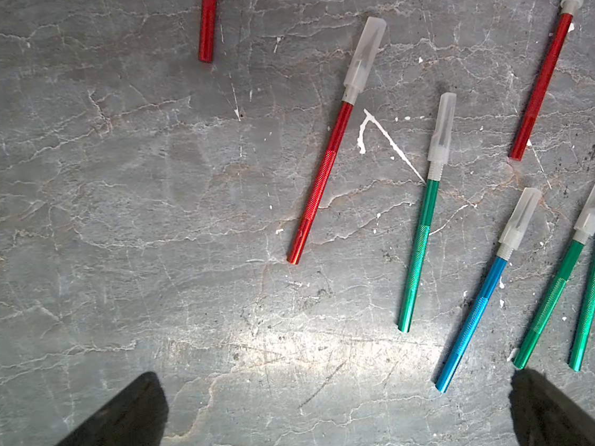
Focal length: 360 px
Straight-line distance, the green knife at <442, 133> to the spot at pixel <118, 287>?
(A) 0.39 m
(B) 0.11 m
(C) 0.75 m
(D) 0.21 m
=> D
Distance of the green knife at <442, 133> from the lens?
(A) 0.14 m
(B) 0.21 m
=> B
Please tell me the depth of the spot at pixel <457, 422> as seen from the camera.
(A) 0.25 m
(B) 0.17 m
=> A
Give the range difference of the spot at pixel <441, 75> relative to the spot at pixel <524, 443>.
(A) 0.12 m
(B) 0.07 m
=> A
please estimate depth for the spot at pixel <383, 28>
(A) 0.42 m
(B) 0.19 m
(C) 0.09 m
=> B
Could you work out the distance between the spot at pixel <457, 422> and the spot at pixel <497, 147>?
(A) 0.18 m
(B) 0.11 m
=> A
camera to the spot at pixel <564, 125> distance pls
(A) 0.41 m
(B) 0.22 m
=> B
